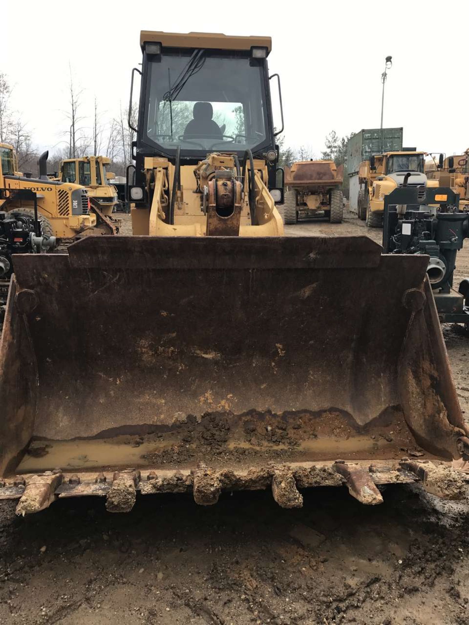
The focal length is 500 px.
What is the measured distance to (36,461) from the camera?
2822mm

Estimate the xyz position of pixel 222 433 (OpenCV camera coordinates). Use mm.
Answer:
(-73, 744, 3057)

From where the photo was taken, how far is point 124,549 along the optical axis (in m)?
2.52

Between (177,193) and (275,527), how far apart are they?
2.85m

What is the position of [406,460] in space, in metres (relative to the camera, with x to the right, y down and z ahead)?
(0.89, 0.76, 2.56)

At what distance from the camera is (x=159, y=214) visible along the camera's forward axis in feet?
13.6

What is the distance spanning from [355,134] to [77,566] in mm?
28119

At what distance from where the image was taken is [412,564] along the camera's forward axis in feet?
7.98

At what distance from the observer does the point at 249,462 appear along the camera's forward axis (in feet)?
9.15

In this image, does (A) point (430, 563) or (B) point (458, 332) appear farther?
(B) point (458, 332)

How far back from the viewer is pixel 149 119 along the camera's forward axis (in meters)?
4.90

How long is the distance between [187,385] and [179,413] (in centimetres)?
19

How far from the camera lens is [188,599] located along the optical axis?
220 centimetres

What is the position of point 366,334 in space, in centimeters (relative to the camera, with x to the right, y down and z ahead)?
(87, 15, 328)

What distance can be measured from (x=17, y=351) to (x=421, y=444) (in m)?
2.45

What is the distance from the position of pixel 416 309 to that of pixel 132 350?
1831 mm

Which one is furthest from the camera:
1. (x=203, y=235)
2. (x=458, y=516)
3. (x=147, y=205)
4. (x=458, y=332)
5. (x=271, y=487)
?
(x=458, y=332)

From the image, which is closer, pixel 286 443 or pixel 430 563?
pixel 430 563

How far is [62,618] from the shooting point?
2094 mm

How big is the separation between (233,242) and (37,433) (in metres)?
1.64

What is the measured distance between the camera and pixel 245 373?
3.28 m

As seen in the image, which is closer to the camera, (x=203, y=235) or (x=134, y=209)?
(x=203, y=235)

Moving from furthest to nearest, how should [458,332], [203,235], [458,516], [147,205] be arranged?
[458,332]
[147,205]
[203,235]
[458,516]
